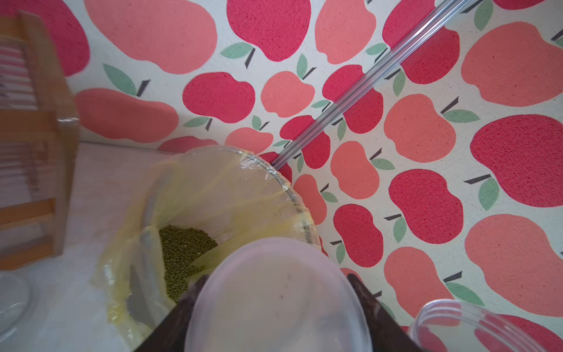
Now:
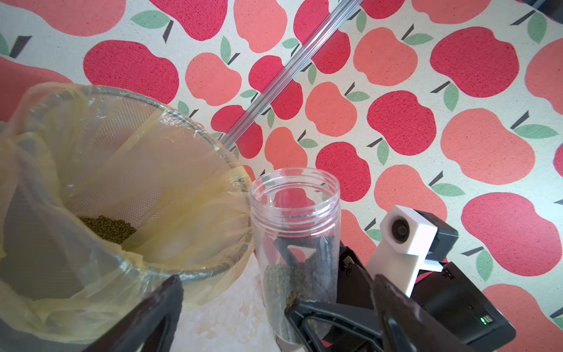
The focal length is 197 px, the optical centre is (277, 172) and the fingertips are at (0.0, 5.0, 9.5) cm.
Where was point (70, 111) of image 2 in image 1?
[173, 180]
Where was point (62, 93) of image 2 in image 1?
[169, 168]
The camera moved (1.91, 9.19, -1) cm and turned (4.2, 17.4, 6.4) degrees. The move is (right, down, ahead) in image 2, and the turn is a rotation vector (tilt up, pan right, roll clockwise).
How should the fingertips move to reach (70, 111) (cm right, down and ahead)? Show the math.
Same point in image 1: (173, 180)
Lens distortion: small
With the camera's turn undone = (173, 180) rotated by (-4.2, -17.4, -6.4) degrees = (80, 217)
Shift in y = 217 - 111 = 106 px
Pixels from centre = 217 - 172 = 45 px
Depth = (focal length * move down - pixels from centre * move ahead) / shift = (197 * 9.19 - 45 * (-1)) / 106 = (1810.43 - (-45)) / 106 = 1855.43 / 106 = 17.5 cm
Right of the camera ≈ -18.5 cm
Down from the camera ≈ -5.1 cm
Offset = (right, down, depth) - fingertips = (-18.5, -5.1, 17.5) - (0.0, 5.0, 9.5) = (-18.5, -10.1, 8.0) cm
Between the fingers? no
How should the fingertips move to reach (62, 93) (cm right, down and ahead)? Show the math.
Same point in image 1: (169, 168)
Lens distortion: small
With the camera's turn undone = (169, 168) rotated by (-4.2, -17.4, -6.4) degrees = (73, 203)
Shift in y = 203 - 93 = 110 px
Pixels from centre = 203 - 172 = 31 px
Depth = (focal length * move down - pixels from centre * move ahead) / shift = (197 * 9.19 - 31 * (-1)) / 110 = (1810.43 - (-31)) / 110 = 1841.43 / 110 = 16.7 cm
Right of the camera ≈ -18.3 cm
Down from the camera ≈ -6.3 cm
Offset = (right, down, depth) - fingertips = (-18.3, -6.3, 16.7) - (0.0, 5.0, 9.5) = (-18.3, -11.3, 7.2) cm
Between the fingers? no
